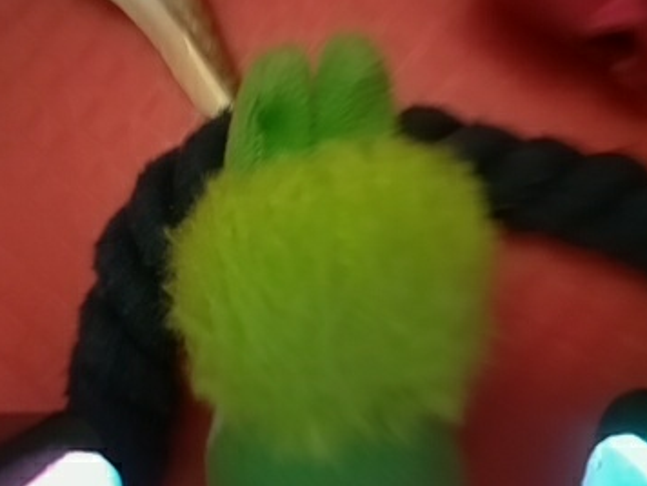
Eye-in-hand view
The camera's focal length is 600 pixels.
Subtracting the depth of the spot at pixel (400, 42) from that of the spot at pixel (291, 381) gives -4 cm.
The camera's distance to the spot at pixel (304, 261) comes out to 7 cm.
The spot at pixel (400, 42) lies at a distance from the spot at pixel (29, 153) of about 7 cm.
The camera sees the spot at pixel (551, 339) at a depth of 10 cm.
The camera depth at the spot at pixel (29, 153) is 11 cm.
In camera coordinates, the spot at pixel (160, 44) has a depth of 11 cm.
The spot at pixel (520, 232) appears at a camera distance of 11 cm.
